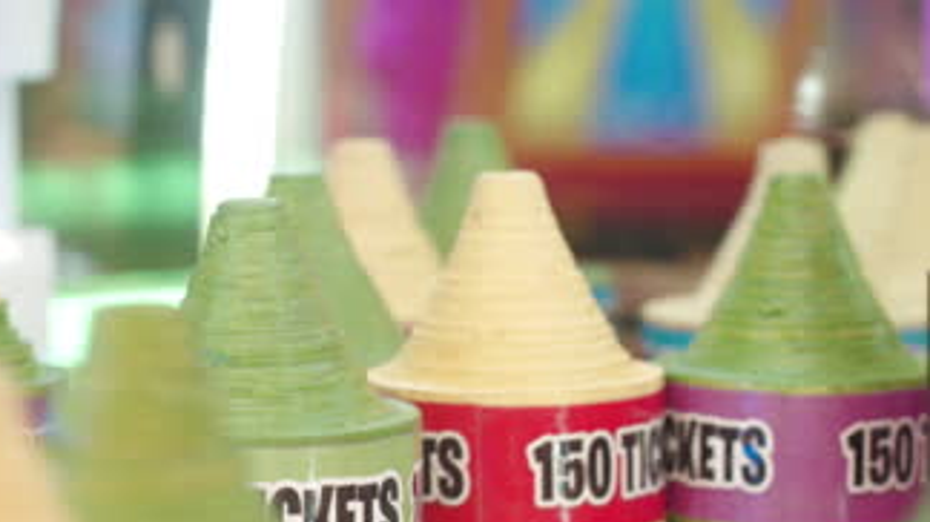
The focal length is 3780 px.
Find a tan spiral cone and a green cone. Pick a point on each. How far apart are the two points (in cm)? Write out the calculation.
Tan spiral cone: at (515, 316), depth: about 71.0 cm
Green cone: at (302, 397), depth: about 65.2 cm
Offset in the image plane: about 4.3 cm
Depth offset = 71.0 - 65.2 = 5.8 cm
Total distance = sqrt(offset in the image plane^2 + depth offset^2) = sqrt(4.3^2 + 5.8^2) = 7.2 cm
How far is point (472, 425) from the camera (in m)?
0.70
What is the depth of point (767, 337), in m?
0.73
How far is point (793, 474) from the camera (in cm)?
72.1
